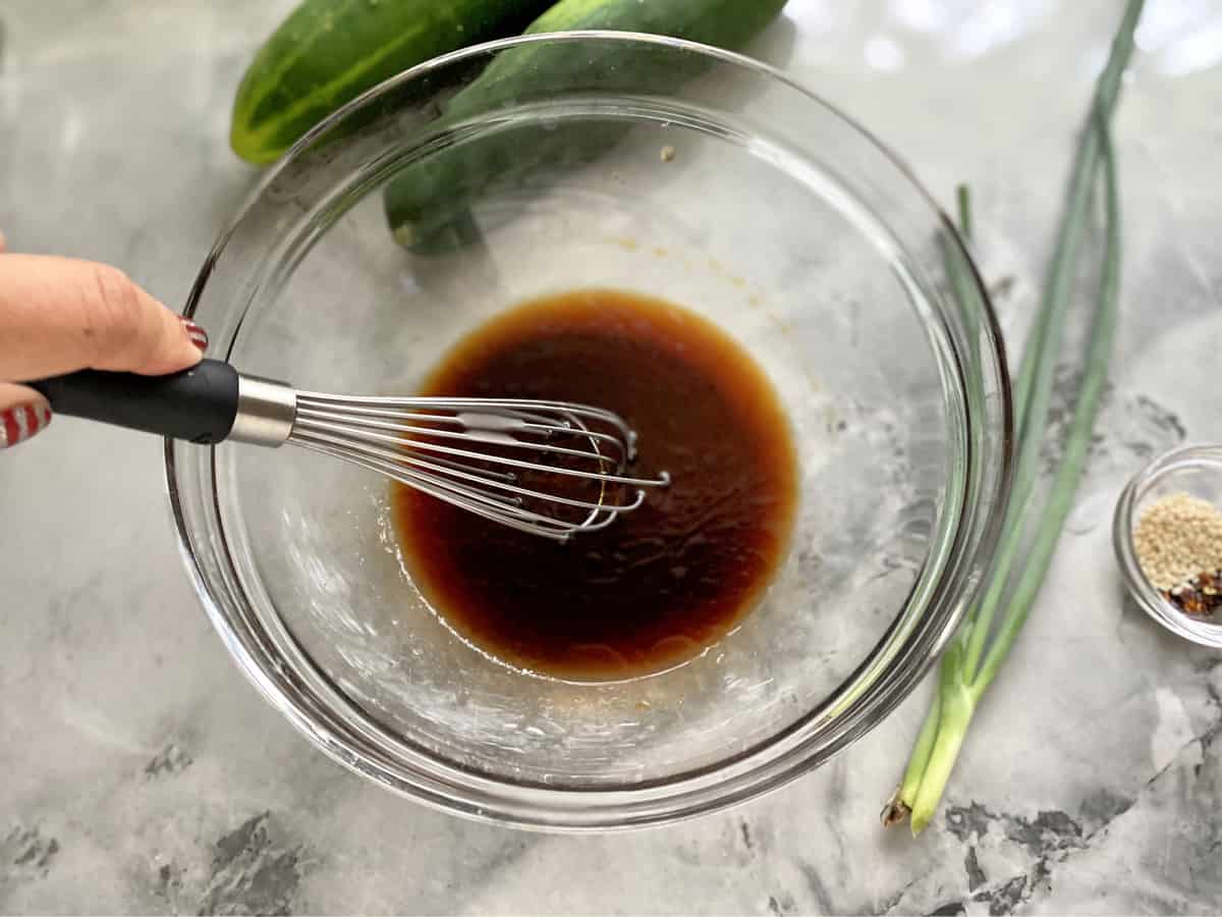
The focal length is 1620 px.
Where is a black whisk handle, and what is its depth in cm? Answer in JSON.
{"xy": [152, 398], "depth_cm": 37.5}
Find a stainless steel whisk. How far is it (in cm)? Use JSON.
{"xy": [396, 438], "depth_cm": 44.3}
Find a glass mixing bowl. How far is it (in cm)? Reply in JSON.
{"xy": [655, 228], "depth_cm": 50.1}
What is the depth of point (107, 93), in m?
0.51
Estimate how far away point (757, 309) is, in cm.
50.0
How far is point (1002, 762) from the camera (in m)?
0.48
